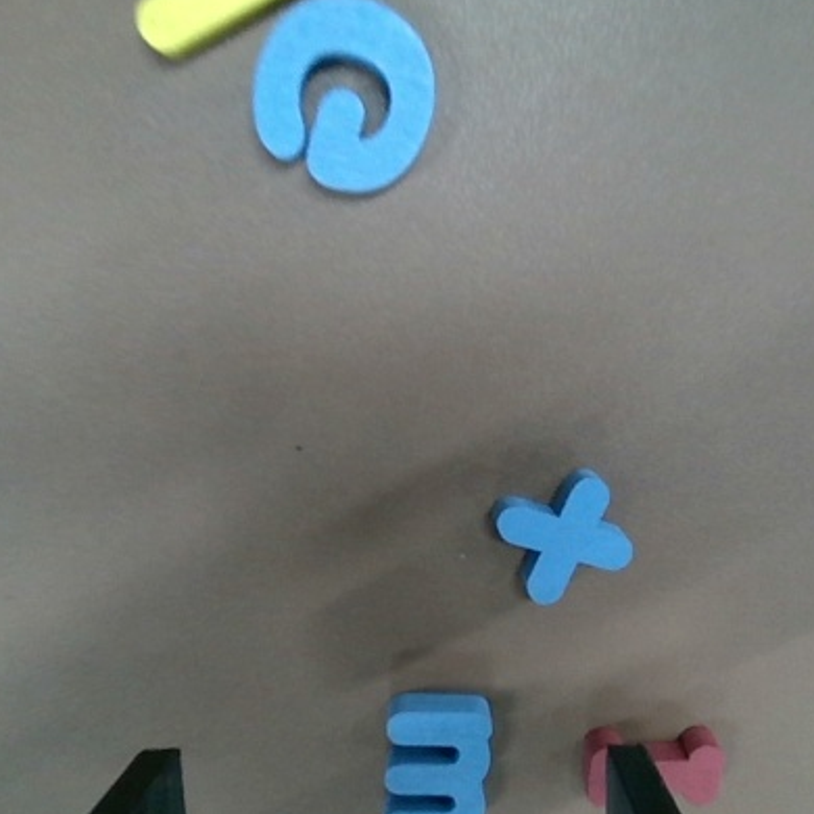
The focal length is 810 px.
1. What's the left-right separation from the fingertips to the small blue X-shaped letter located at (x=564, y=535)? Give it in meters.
0.035 meters to the right
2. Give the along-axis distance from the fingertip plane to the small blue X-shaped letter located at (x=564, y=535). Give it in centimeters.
0.9 centimeters
